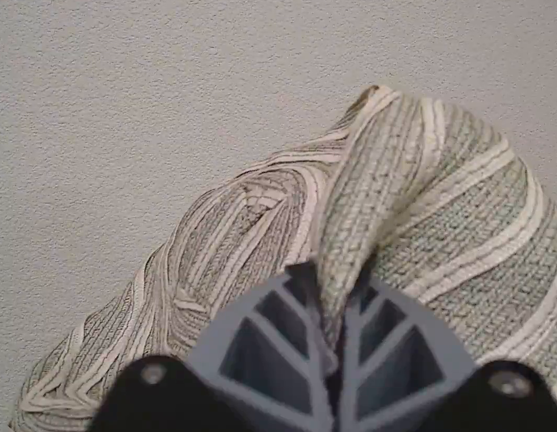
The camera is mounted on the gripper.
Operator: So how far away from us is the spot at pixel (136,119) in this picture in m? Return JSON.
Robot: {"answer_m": 0.503}
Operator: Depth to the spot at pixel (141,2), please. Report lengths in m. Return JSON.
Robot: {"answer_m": 0.484}
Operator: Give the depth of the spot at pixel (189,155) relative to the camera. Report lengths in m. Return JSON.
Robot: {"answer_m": 0.522}
